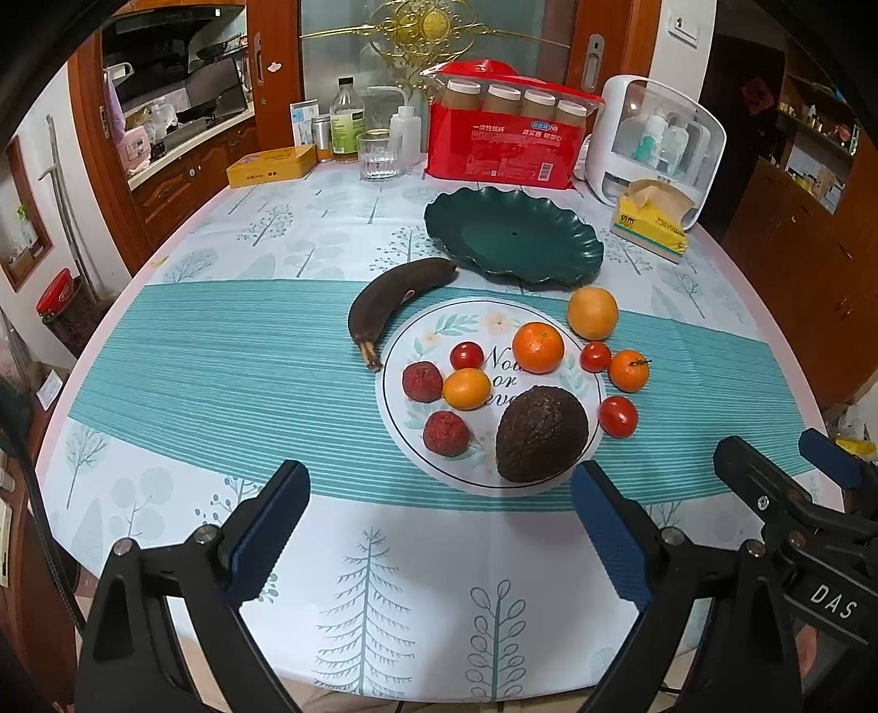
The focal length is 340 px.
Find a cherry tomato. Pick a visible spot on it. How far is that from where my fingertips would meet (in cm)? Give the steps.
Where the fingertips would meet: at (436, 459), depth ≈ 13.1 cm
Cherry tomato: at (467, 355), depth ≈ 27.0 cm
Ahead = object depth − fingertip depth = 27.0 − 13.1 = 13.9 cm
Right of the fingertips ≈ 2.4 cm
Down from the fingertips ≈ -4.8 cm
Total distance = √(ahead² + right² + down²) = √(13.9² + 2.4² + (-4.8)²) = 14.9 cm
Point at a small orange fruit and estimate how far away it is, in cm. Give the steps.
Location: (467, 388)
Edge pixels: (443, 389), (491, 389)
Span in pixels = 491 − 443 = 48 px
True span ≈ 3.7 cm
Depth = focal length × true span ÷ span in pixels = 340 × 3.7 ÷ 48 = 26.2 cm
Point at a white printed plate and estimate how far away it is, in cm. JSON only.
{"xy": [434, 472], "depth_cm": 23.3}
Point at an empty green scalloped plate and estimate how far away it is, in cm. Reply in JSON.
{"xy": [516, 236], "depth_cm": 41.8}
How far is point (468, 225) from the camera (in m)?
0.430
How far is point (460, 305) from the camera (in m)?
0.337
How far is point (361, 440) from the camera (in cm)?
24.4
